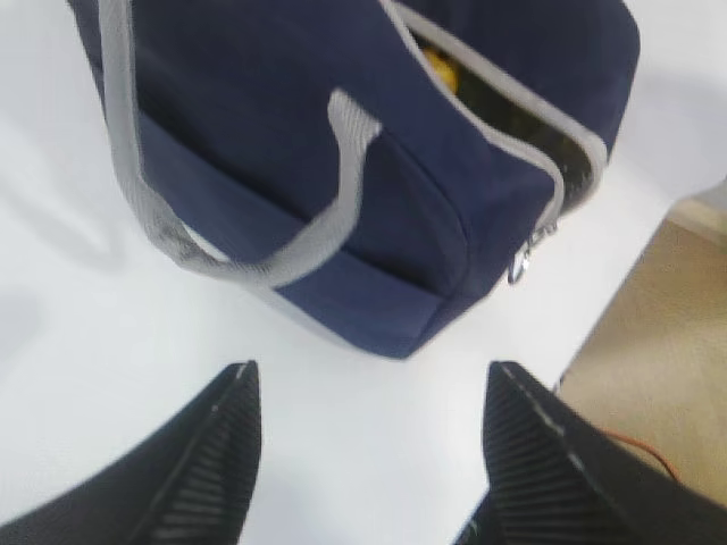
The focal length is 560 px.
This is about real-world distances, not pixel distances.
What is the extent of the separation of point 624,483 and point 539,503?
1.9 centimetres

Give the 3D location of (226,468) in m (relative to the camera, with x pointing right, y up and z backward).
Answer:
(-0.023, -0.036, -0.095)

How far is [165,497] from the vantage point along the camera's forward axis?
70 millimetres

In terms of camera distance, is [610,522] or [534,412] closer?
[610,522]

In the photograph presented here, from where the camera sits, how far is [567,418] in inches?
3.59

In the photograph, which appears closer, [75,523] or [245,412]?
[75,523]

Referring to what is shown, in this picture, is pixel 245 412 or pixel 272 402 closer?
pixel 245 412

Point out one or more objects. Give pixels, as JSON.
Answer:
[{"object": "bag", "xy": [375, 136]}, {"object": "grey handle", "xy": [341, 204]}]

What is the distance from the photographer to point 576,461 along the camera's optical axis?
0.079 meters

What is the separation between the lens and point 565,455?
0.264 ft

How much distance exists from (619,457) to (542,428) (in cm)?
1.2

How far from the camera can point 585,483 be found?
0.242 ft

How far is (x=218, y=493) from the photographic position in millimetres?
91

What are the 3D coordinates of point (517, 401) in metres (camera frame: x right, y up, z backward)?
(0.027, -0.026, -0.098)

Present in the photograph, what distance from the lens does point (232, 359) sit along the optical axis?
0.909 feet

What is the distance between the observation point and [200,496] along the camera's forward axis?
3.22 inches
